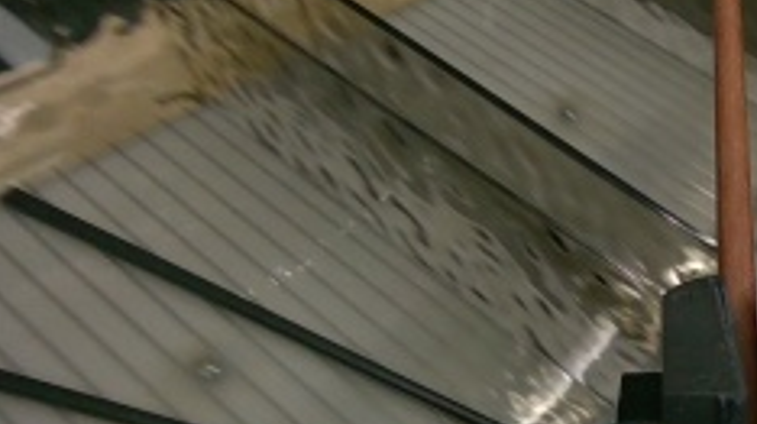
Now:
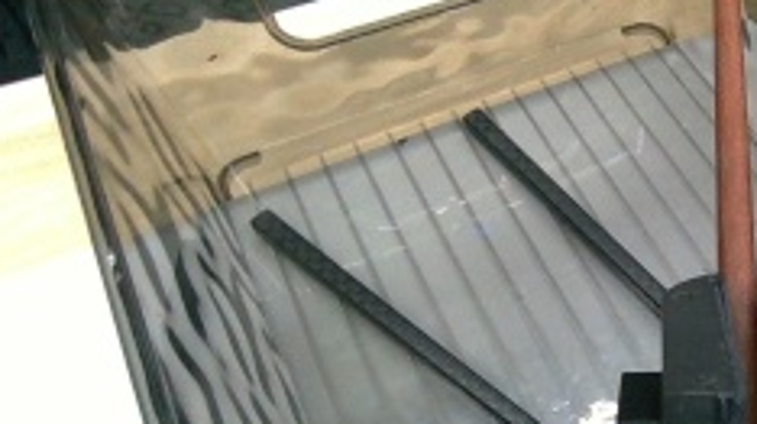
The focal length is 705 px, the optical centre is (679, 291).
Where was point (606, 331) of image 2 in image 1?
[162, 323]
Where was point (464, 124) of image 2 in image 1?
[6, 203]
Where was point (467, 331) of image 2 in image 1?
[31, 355]
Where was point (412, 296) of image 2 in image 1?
out of view
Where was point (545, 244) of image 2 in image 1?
[99, 275]
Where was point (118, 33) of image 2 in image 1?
out of view
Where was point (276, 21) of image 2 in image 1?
out of view
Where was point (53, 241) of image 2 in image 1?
out of view
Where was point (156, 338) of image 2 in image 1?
out of view
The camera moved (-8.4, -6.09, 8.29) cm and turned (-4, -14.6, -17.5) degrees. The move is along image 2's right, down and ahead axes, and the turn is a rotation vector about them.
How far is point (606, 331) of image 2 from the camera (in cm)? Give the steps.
In image 1: (162, 323)
Lens distortion: small
Without the rotation = (162, 323) rotated by (4, 14.6, 17.5) degrees = (414, 161)
Parallax in x = 414 − 606 = -192 px
Pixels from centre = 414 − 679 = -265 px
Depth = (focal length × move right − pixels from centre × move ahead) ÷ parallax = (705 × (-8.4) − (-265) × 8.29) ÷ (-192) = (-5922 − (-2196.85)) ÷ (-192) = -3725.15 ÷ (-192) = 19.4 cm
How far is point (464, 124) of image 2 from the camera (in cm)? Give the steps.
In image 1: (6, 203)
Lens distortion: small
Without the rotation = (6, 203) rotated by (4, 14.6, 17.5) degrees = (329, 28)
Parallax in x = 329 − 464 = -135 px
Pixels from centre = 329 − 679 = -350 px
Depth = (focal length × move right − pixels from centre × move ahead) ÷ parallax = (705 × (-8.4) − (-350) × 8.29) ÷ (-135) = (-5922 − (-2901.5)) ÷ (-135) = -3020.5 ÷ (-135) = 22.4 cm
